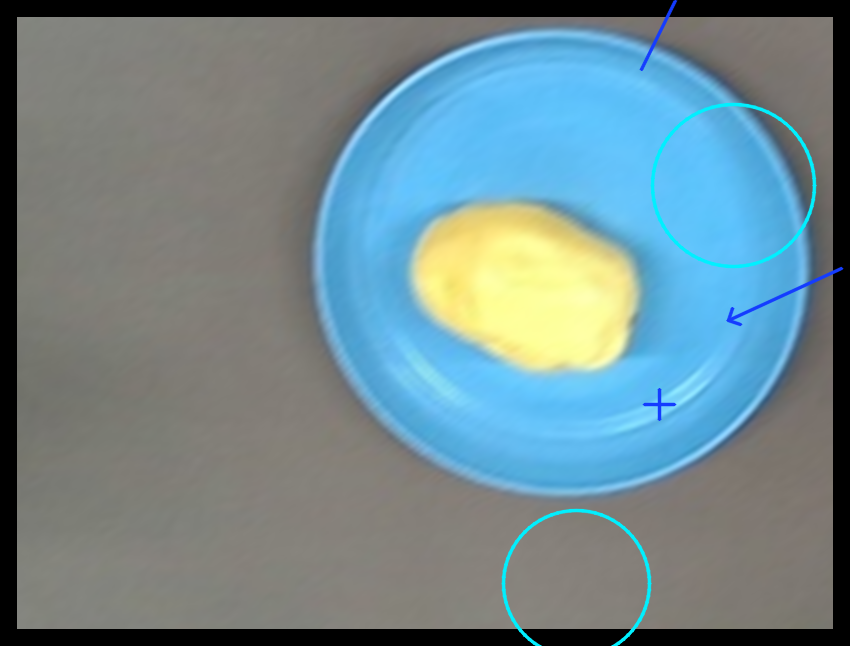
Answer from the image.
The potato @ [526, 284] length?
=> 8.9 cm
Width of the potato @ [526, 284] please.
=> 6.1 cm
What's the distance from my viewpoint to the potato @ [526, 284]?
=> 51.8 cm
